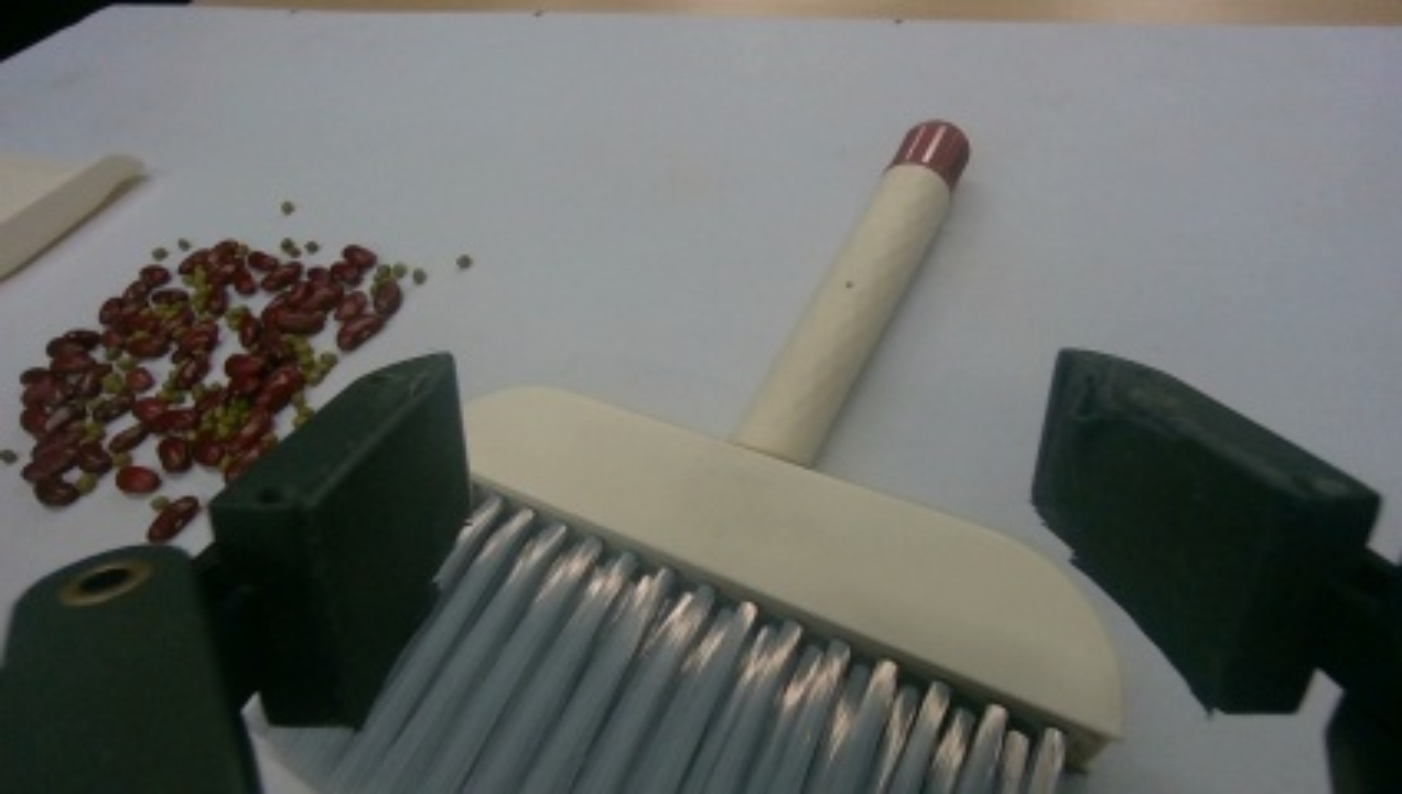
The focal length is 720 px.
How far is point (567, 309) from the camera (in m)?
0.237
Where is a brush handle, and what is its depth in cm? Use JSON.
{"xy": [838, 329], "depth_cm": 19.1}
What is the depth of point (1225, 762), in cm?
12.7
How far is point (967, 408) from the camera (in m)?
0.186
